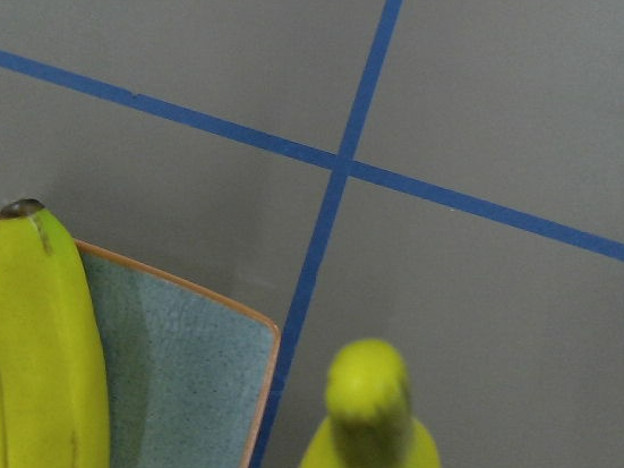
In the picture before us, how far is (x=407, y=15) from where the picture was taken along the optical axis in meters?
0.332

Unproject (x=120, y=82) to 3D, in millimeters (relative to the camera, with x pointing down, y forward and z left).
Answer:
(-94, 322, 118)

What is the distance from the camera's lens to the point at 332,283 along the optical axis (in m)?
0.307

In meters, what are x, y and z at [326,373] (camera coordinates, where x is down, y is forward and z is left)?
(0.078, 0.298, -0.008)

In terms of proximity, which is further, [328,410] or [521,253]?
[521,253]

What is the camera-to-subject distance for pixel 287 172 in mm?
316

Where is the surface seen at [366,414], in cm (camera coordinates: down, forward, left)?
(4.7, 13.9, -1.4)

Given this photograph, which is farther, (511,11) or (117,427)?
(511,11)

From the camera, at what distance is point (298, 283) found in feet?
1.005

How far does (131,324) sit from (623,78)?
0.324 metres

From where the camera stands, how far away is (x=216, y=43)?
0.327 meters

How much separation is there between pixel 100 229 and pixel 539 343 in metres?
0.264

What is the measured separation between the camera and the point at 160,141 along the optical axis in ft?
1.040

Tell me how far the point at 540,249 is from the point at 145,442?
239 mm

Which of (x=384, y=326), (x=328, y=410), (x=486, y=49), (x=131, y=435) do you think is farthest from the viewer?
(x=486, y=49)

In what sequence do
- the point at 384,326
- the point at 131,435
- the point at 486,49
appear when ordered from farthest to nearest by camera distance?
the point at 486,49 → the point at 384,326 → the point at 131,435

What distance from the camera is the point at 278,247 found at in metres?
0.309

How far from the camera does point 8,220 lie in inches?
8.53

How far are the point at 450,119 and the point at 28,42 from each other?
0.875ft

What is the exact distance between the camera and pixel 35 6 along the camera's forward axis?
32.8cm

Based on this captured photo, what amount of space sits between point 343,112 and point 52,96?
17.9cm

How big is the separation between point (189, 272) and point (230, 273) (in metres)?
0.024
